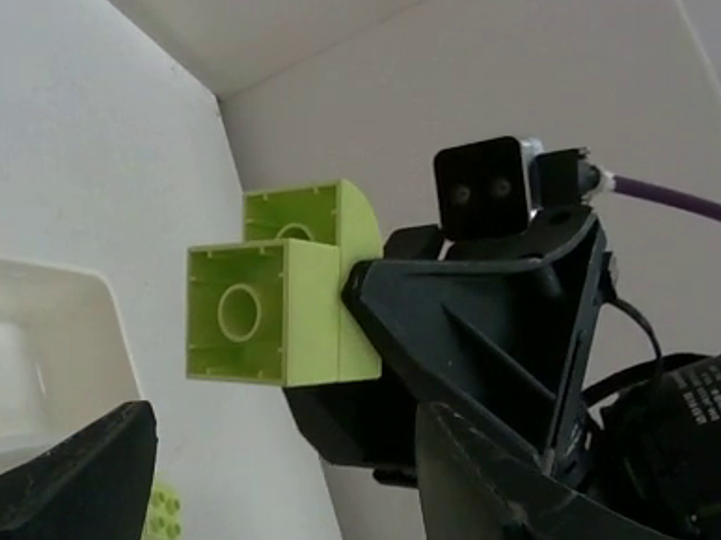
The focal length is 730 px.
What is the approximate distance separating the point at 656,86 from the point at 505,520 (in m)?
0.828

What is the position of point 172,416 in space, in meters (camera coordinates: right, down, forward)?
(-0.145, 0.113, 0.548)

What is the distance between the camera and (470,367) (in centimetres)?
20.8

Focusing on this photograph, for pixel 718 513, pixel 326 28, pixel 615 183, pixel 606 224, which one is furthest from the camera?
pixel 326 28

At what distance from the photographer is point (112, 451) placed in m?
0.112

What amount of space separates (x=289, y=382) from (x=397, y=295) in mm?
41

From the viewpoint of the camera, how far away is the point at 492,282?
222mm

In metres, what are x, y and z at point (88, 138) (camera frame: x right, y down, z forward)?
(-0.221, -0.106, 0.591)

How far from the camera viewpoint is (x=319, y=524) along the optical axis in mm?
737

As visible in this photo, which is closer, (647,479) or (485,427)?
(485,427)

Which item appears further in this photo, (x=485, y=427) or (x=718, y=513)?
(x=718, y=513)

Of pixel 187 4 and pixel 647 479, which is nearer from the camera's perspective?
pixel 647 479

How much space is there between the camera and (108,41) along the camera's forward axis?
2.288 ft

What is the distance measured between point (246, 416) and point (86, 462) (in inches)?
23.07

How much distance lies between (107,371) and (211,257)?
0.282m

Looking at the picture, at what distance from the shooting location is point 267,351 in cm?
16.0

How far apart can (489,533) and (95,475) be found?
0.058 meters

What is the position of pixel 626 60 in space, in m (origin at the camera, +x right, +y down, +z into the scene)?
(0.292, -0.228, 0.837)

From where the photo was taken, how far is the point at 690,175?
792mm

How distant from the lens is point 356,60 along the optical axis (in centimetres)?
94.8

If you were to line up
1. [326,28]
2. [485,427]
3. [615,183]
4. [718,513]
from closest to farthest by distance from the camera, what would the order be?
[485,427] < [718,513] < [615,183] < [326,28]

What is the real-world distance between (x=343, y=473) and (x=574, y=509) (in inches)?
30.54

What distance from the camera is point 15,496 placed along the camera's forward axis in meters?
0.088
